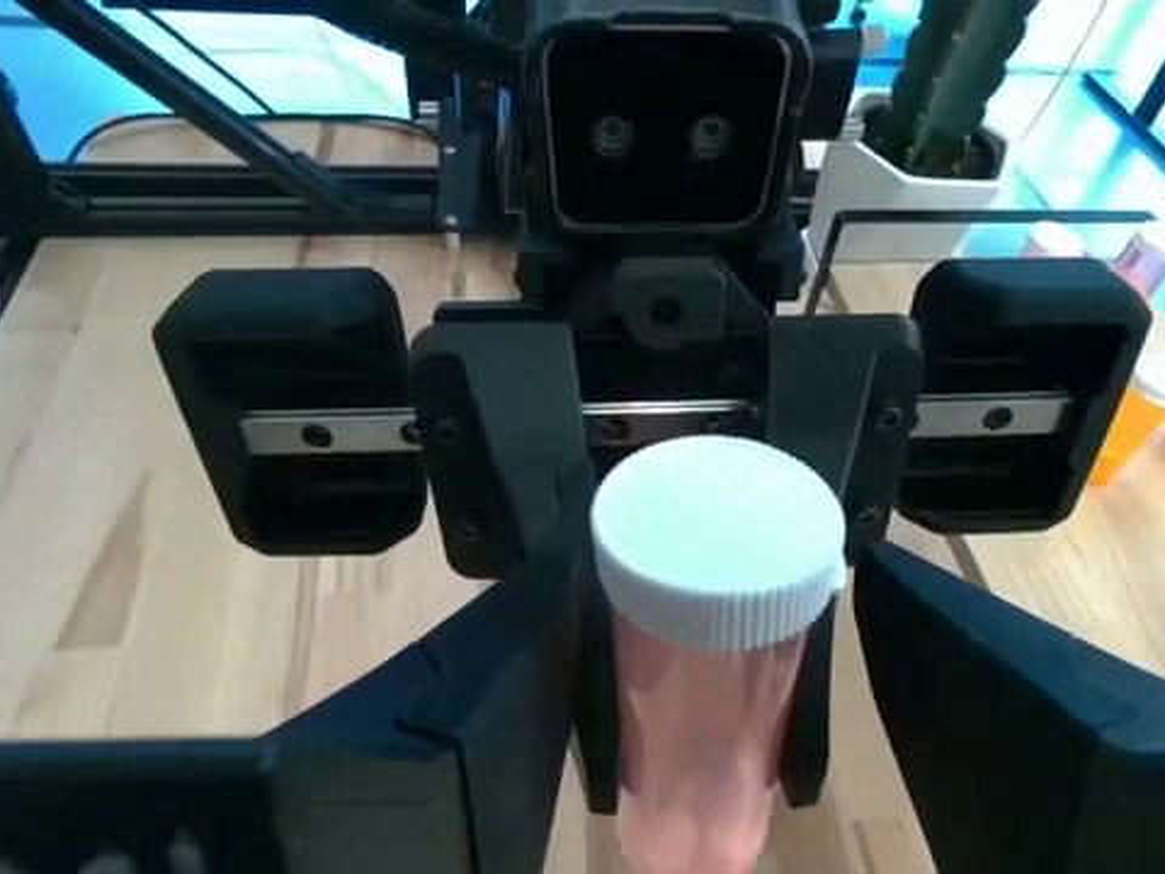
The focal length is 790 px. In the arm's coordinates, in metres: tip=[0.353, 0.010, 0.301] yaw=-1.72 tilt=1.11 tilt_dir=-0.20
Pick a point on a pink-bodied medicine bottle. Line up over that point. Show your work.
Pink-bodied medicine bottle: at (719, 520)
Where the gripper would land: (731, 571)
Gap right in the picture ≈ -0.006 m
Gap up in the picture ≈ -0.008 m (as if seen from straight overhead; perspective puts the point's pixel above the landing spot)
Picture right, in the arm's axes = (cos(yaw), sin(yaw)) = (cos(-1.72), sin(-1.72)) = (-0.149, -0.989)
Picture up, in the arm's axes = (-sin(yaw), cos(yaw)) = (0.989, -0.149)
Move = gap right · picture right + gap up · picture up = -0.006 · (-0.149, -0.989) + (-0.008) · (0.989, -0.149) = (-0.007, 0.007) m
Goal = tip + move = (0.353, 0.010) + (-0.007, 0.007) = (0.346, 0.017) m
Length of the move = √((-0.007)² + 0.007²) = 0.010 m
Lined up before moving (within 0.02 m)? 0.010 < 0.02, so yes
